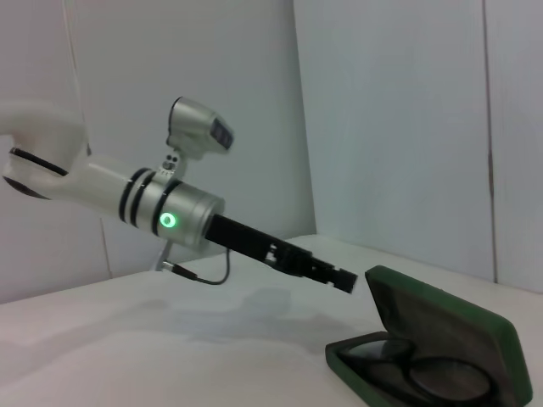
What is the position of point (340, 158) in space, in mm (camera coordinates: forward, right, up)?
(871, 108, 80)

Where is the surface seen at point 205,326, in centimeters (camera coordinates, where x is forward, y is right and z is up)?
(58.3, -8.1, -13.8)

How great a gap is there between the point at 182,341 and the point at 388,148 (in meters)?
0.408

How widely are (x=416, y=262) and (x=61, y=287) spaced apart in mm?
529

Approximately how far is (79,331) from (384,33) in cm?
55.6

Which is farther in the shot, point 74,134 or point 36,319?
point 36,319

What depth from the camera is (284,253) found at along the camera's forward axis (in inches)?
17.17

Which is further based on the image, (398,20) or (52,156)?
(398,20)

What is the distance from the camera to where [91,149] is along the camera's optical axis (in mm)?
777

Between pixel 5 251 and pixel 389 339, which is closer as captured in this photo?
pixel 389 339

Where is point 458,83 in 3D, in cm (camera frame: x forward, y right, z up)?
(62.8, 22.0, 14.7)

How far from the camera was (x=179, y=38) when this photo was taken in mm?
828

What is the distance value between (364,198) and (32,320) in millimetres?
508

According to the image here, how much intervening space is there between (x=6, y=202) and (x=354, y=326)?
0.511 m

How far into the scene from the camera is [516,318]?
54.2 cm

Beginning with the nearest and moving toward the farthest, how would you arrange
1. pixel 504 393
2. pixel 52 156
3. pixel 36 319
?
1. pixel 504 393
2. pixel 52 156
3. pixel 36 319

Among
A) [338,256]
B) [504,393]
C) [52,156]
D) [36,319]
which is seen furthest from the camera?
[338,256]

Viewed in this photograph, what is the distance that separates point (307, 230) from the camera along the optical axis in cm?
100.5

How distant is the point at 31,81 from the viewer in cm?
72.6

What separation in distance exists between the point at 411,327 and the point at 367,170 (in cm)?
42.5

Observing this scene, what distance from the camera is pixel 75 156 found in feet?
1.499

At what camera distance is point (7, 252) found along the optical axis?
2.415 feet

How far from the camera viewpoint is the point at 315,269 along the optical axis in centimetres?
44.1
